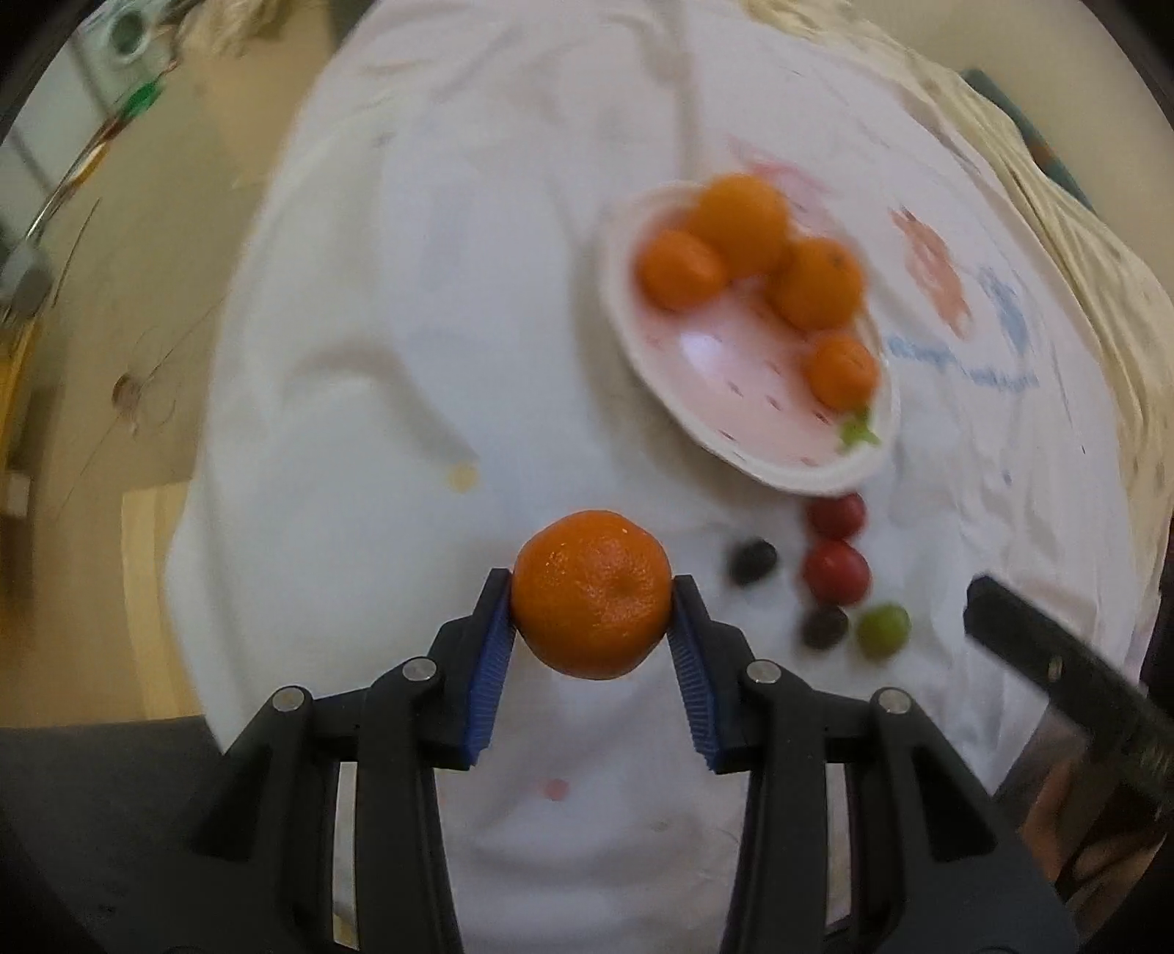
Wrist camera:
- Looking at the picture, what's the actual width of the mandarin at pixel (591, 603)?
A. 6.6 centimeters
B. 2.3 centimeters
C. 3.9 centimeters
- C.
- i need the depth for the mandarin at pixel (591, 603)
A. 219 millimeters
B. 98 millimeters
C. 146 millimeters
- B.
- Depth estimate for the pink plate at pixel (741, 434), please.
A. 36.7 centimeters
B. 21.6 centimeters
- B.
